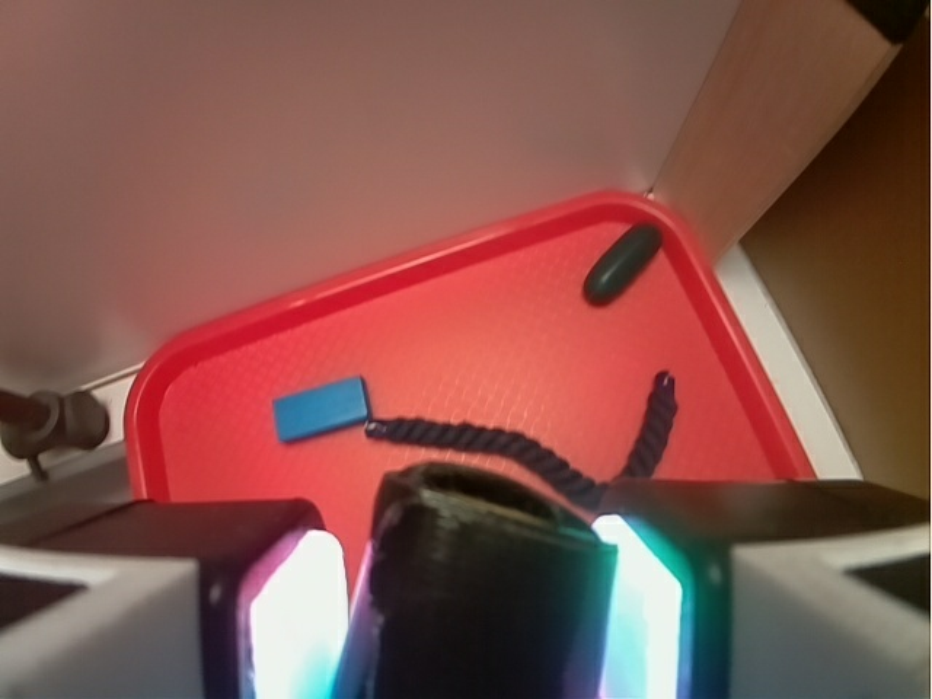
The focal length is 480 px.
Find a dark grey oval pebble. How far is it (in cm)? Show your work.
Position in the image: (622, 262)
Endpoints: (586, 299), (657, 228)
Size in pixels = √((657 − 586)² + (299 − 228)²) = 100 px
Actual size ≈ 7.0 cm
Depth = focal length × actual size / size in pixels = 480 × 7.0 / 100 = 33.6 cm
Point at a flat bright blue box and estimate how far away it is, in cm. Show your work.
Position in the image: (322, 409)
Endpoints: (273, 421), (367, 398)
Size in pixels = √((367 − 273)² + (421 − 398)²) = 97 px
Actual size ≈ 6.5 cm
Depth = focal length × actual size / size in pixels = 480 × 6.5 / 97 = 32.2 cm
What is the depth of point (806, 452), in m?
0.28
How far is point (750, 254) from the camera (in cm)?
33.4
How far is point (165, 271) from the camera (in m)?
0.28
